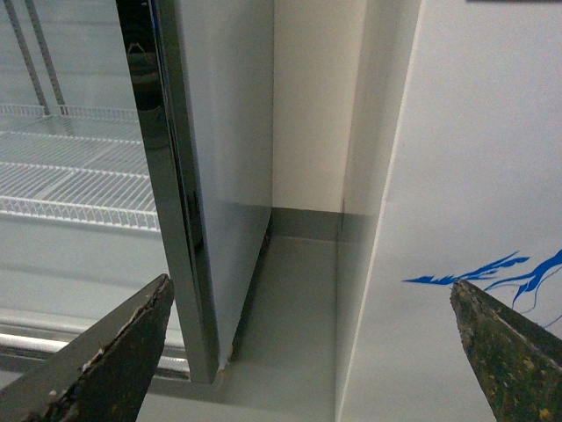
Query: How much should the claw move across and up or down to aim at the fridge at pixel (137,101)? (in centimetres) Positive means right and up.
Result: [-13.4, 0.3]
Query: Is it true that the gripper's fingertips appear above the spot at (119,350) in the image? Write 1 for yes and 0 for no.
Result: 1
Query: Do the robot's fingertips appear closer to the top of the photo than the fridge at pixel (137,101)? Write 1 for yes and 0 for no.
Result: 0
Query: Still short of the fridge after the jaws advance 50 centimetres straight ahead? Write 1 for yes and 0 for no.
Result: 0
